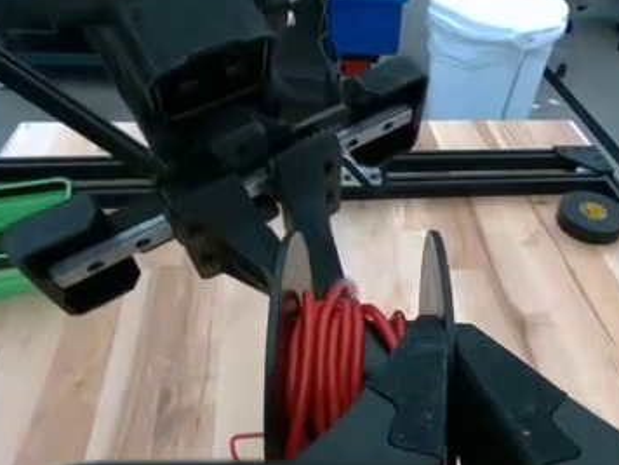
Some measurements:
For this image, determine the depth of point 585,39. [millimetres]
3179 mm
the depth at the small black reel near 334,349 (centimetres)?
11.6 cm
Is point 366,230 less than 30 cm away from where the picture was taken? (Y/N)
N
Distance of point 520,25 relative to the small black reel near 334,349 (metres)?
1.689 m
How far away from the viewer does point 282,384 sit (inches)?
4.4 in
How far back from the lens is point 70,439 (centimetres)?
42.9 cm
